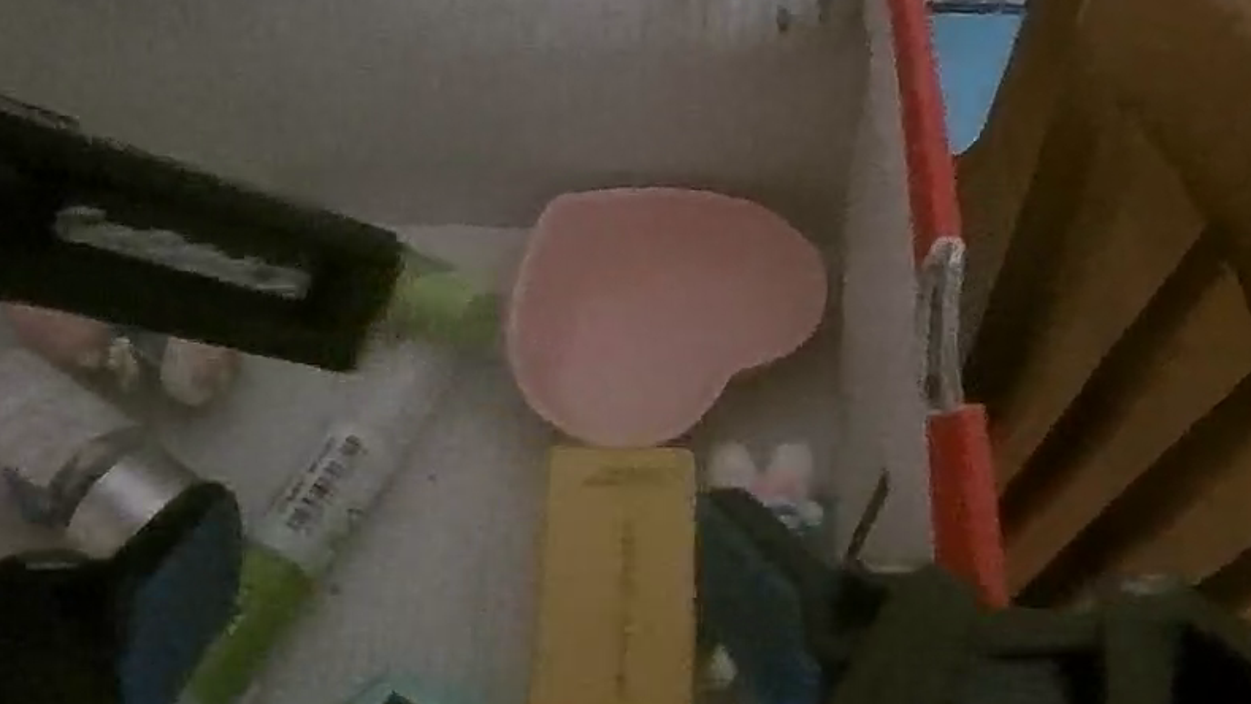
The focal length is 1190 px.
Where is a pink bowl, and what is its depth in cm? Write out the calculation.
Pixel: (652, 300)
Edges: (508, 317), (822, 317)
Span in pixels = 822 - 508 = 314 px
Real span: about 7.5 cm
Distance from the camera = focal length * real span / span in pixels = 1190 * 7.5 / 314 = 28.4 cm
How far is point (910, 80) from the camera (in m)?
0.21
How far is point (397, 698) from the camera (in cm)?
21.7
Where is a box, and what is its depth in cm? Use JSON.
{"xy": [422, 57], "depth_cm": 28.5}
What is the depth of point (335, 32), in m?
0.28
